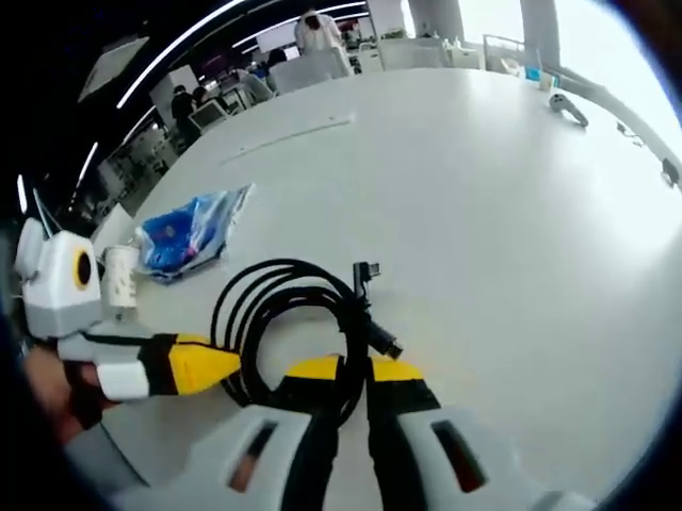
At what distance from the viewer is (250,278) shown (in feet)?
0.59

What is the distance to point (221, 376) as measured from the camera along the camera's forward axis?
106 mm

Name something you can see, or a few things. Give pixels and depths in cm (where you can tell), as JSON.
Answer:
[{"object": "packet", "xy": [187, 236]}, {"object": "cable", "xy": [293, 318]}, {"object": "white table", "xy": [480, 213], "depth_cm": 16.4}]

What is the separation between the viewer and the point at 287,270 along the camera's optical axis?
5.98 inches

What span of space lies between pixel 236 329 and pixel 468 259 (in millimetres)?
184

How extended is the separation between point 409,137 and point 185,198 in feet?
1.37

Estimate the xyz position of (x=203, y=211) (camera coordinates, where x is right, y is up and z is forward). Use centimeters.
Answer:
(-16.6, 5.3, 20.7)

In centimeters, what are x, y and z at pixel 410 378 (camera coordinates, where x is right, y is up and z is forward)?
(2.5, -5.0, 8.0)

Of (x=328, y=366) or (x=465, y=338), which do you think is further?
(x=465, y=338)

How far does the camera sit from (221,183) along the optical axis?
31.9 centimetres

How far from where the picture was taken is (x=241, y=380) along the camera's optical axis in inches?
5.08

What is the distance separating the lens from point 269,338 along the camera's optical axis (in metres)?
0.15

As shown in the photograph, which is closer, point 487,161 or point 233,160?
point 487,161

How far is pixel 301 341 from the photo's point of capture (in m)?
0.14

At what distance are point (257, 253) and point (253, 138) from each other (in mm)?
367

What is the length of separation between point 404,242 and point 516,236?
0.10m

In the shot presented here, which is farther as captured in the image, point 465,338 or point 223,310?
point 223,310

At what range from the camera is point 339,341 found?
13.4cm
